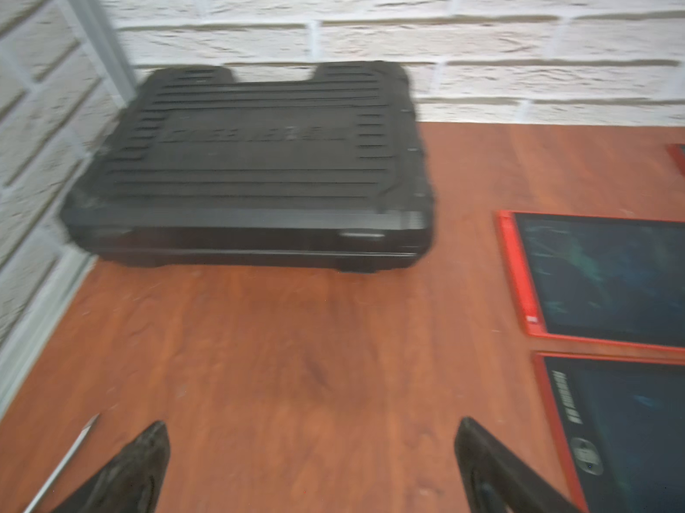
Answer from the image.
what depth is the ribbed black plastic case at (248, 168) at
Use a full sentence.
The ribbed black plastic case at (248, 168) sits 28.8 centimetres from the camera.
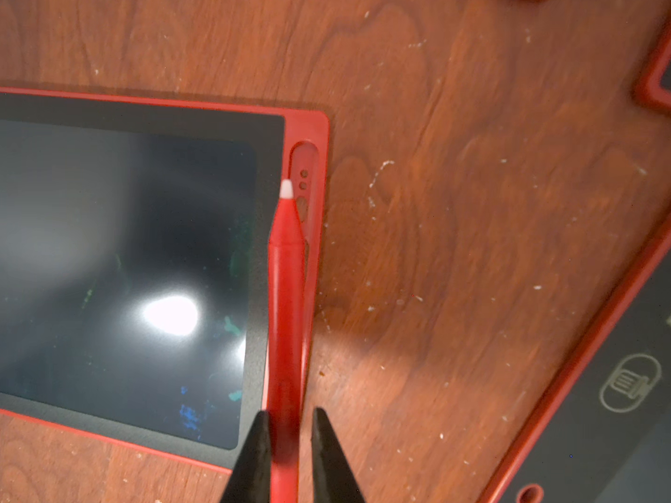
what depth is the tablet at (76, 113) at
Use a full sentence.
The tablet at (76, 113) sits 10.6 centimetres from the camera.
